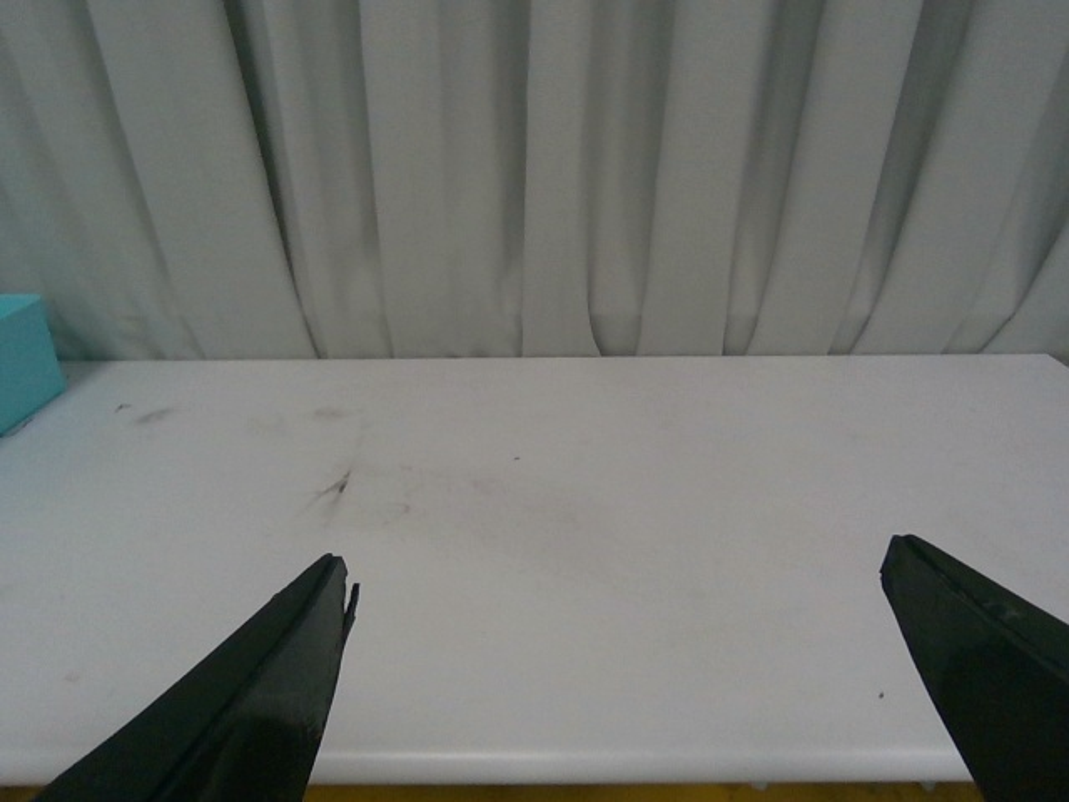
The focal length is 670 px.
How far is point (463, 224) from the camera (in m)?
0.615
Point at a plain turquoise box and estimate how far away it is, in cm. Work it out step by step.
Pixel: (30, 376)
Opposite edges: (32, 296), (32, 413)
Apparent size = 413 − 296 = 117 px
Real size ≈ 11.1 cm
Distance = focal length × real size / apparent size = 670 × 11.1 / 117 = 63.6 cm
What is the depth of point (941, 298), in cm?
65.2
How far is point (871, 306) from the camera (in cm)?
67.2
